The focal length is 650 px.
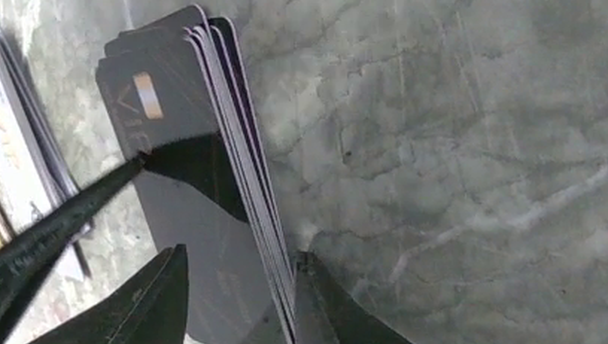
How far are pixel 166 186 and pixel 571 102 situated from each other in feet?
0.393

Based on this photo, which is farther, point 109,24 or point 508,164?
point 109,24

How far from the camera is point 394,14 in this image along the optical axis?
108mm

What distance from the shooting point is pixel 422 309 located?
12.9cm

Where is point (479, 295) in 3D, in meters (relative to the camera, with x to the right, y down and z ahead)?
(0.031, 0.022, 0.117)

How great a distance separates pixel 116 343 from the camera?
0.087 m

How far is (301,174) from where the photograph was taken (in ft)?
0.466

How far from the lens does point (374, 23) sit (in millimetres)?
112

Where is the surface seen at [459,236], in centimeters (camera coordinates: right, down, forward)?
(2.7, 1.1, 11.6)

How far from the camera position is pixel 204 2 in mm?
144

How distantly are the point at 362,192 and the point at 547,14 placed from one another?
0.052 metres

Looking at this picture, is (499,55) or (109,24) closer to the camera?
(499,55)

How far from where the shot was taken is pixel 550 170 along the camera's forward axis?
98 millimetres

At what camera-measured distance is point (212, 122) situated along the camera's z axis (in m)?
0.154

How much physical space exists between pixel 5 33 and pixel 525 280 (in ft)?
0.705

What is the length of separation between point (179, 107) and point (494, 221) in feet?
0.283

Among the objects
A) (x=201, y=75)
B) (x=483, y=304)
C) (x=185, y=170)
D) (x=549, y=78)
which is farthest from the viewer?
(x=185, y=170)

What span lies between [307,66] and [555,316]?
6.3cm

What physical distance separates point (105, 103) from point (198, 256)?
56mm

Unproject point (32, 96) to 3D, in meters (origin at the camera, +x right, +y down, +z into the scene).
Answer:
(-0.107, -0.030, 0.248)

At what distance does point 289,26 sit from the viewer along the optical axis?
0.127 meters

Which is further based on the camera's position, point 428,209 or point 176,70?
point 176,70

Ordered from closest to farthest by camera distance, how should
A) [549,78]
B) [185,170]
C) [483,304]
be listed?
1. [549,78]
2. [483,304]
3. [185,170]
